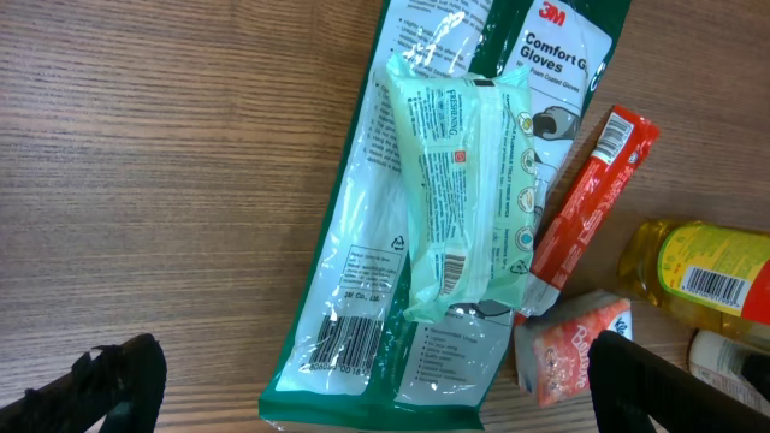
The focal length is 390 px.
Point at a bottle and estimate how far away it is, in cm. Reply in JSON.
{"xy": [693, 265], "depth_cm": 23.0}
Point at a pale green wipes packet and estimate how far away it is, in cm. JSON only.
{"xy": [463, 119], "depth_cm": 17.8}
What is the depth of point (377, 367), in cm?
21.5
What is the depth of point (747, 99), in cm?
28.9
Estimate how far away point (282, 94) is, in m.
0.194
